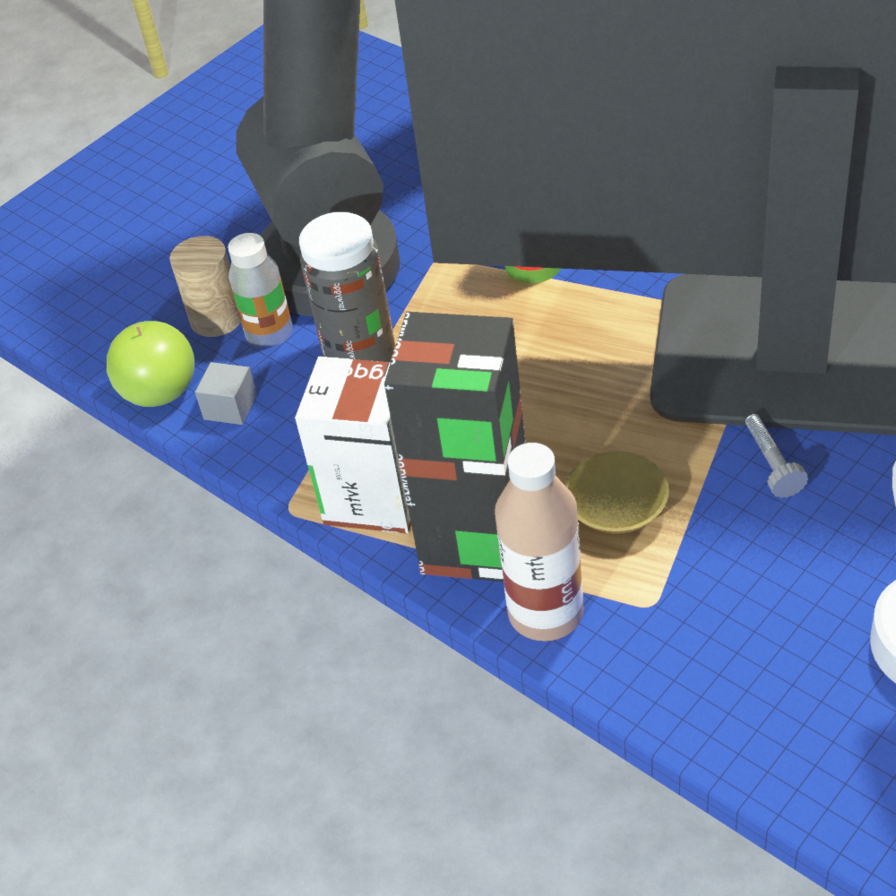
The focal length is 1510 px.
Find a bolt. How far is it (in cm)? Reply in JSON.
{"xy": [783, 471], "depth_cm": 112.4}
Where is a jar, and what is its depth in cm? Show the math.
Pixel: (347, 288)
Endpoints: (308, 296), (383, 283)
Size in pixels = √((383 - 308)² + (296 - 283)²) = 76 px
Physical size ≈ 6.1 cm
Depth = focal length × physical size / size in pixels = 1510 × 6.1 / 76 = 121.2 cm
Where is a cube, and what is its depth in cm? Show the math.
Pixel: (226, 393)
Endpoints: (196, 389), (255, 397)
Size in pixels = √((255 - 196)² + (397 - 389)²) = 60 px
Physical size ≈ 5.1 cm
Depth = focal length × physical size / size in pixels = 1510 × 5.1 / 60 = 128.3 cm
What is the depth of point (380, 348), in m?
1.256
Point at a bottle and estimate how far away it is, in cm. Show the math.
Pixel: (258, 292)
Endpoints: (234, 296), (282, 284)
Size in pixels = √((282 - 234)² + (296 - 284)²) = 49 px
Physical size ≈ 4.1 cm
Depth = focal length × physical size / size in pixels = 1510 × 4.1 / 49 = 126.3 cm
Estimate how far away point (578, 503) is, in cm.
114.6
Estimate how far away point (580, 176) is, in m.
1.138
